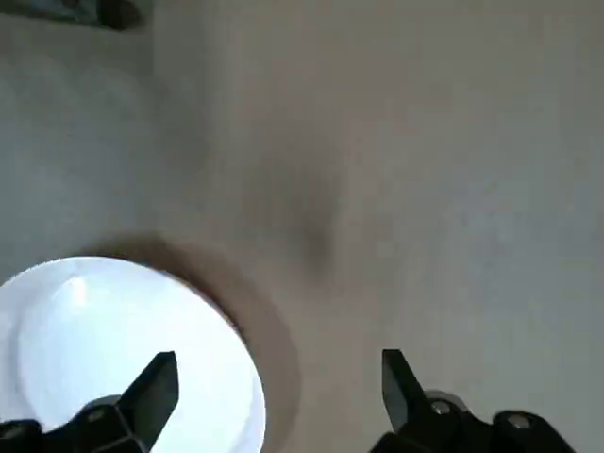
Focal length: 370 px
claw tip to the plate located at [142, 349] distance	12 cm
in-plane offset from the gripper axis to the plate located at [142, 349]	9 cm to the left, then 3 cm down
